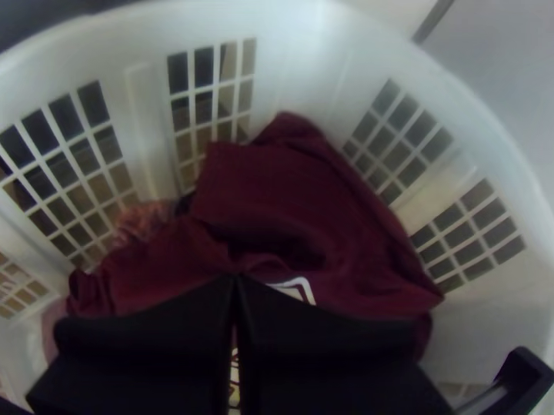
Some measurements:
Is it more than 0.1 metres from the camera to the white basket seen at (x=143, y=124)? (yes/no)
yes
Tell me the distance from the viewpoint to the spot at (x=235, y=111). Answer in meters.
0.246 metres
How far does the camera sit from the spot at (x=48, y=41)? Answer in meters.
0.088 metres
